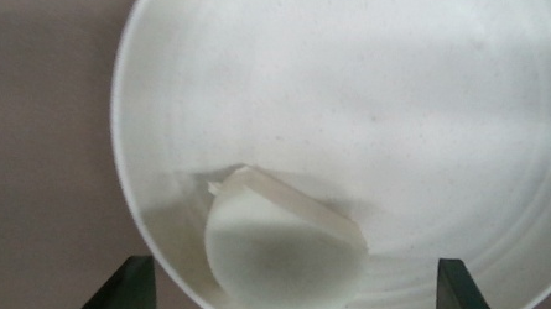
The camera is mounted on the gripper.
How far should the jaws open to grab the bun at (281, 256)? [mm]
67mm.
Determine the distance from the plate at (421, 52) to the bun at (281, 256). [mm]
99mm.
